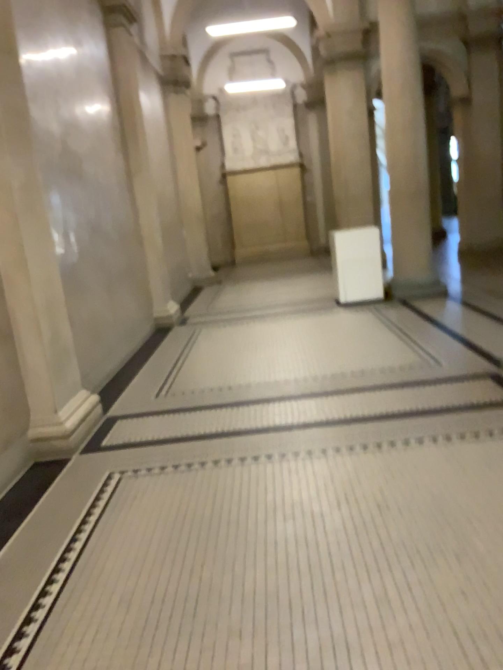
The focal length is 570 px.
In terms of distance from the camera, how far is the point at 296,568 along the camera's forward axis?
2.29 meters

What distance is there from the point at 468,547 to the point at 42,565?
182 centimetres

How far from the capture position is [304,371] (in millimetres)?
4938

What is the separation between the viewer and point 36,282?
12.0ft

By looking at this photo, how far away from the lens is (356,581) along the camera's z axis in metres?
2.17

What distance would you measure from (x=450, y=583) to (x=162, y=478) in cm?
169

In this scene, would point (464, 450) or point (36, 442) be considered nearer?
point (464, 450)

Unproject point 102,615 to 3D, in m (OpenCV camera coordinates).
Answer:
(-0.57, 1.07, 2.15)

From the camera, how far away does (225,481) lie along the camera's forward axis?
123 inches

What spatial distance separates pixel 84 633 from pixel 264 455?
5.02 feet

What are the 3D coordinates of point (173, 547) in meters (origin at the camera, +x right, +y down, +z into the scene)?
(-0.36, 0.96, 2.55)

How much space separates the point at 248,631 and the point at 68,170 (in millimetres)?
4119

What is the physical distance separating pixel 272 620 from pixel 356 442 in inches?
60.4

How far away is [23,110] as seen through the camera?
3639mm

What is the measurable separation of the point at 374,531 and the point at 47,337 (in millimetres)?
2434

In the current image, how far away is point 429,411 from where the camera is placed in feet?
12.3

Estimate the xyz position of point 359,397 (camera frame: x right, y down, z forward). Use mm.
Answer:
(786, 479, 4191)

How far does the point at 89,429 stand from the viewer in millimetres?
4184

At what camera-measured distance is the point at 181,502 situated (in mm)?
2943
